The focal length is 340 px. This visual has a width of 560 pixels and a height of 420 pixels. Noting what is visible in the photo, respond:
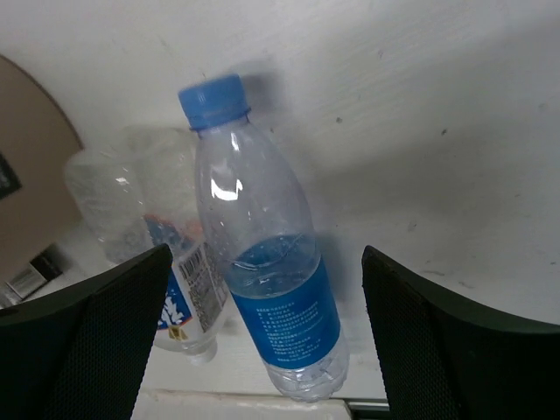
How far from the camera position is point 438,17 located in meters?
0.155

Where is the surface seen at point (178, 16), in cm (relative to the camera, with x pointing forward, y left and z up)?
(19.1, 5.8, 11.2)

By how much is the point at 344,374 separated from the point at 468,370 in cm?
20.6

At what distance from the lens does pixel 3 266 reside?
0.228 meters

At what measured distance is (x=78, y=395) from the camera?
3.28 inches

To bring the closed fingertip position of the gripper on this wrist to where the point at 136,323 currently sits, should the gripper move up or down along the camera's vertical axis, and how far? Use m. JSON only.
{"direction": "down", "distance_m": 0.020}

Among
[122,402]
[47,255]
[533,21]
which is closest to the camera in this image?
[122,402]

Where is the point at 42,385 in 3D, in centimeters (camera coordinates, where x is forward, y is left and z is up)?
(7.1, 5.0, -3.6)

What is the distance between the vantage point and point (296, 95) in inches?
7.64

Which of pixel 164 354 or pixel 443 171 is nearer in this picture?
pixel 443 171

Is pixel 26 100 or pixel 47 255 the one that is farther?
pixel 47 255

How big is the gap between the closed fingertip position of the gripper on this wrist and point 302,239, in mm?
61

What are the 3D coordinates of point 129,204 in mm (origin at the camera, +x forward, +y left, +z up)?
(218, 97, 7)

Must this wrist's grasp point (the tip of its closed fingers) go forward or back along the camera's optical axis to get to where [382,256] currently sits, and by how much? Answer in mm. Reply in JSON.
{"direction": "back", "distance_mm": 21}

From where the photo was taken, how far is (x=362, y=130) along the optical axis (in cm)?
19.3

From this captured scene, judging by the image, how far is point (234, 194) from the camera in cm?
19.1

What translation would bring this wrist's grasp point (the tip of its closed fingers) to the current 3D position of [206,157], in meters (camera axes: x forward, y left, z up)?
(0.036, 0.033, 0.048)

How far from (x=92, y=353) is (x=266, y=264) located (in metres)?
0.115

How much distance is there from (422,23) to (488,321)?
0.144m

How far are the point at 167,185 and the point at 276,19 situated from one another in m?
0.121

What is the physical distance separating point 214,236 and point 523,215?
176 millimetres

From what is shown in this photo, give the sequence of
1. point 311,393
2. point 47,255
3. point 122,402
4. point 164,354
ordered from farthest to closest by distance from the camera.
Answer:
point 164,354 → point 47,255 → point 311,393 → point 122,402

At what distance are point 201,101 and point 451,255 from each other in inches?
6.89

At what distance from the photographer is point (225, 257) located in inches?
8.00

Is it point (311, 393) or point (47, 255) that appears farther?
point (47, 255)

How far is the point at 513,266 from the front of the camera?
20.7 cm

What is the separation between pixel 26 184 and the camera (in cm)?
23.8
